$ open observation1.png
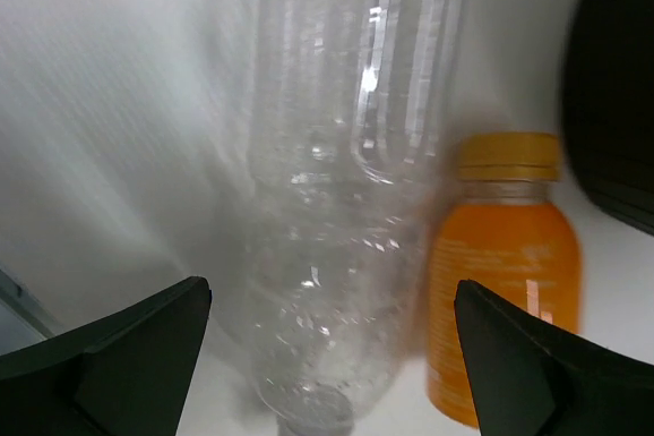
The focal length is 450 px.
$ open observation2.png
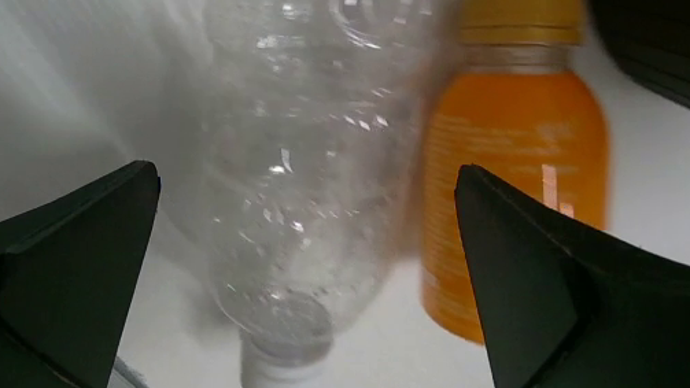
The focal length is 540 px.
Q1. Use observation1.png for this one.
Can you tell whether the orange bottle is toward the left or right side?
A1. right

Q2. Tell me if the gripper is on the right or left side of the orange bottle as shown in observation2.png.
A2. left

